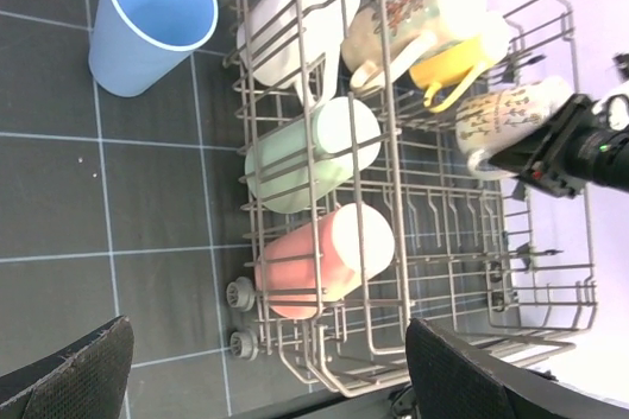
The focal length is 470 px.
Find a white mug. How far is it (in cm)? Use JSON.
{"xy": [321, 23], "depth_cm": 39.4}
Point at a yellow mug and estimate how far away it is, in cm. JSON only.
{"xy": [459, 67], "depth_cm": 57.6}
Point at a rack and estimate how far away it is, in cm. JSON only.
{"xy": [475, 270], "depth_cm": 72.9}
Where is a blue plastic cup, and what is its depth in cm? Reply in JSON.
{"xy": [152, 14], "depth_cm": 41.6}
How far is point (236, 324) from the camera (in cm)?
50.3
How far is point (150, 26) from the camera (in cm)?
42.8
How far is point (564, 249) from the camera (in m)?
0.761
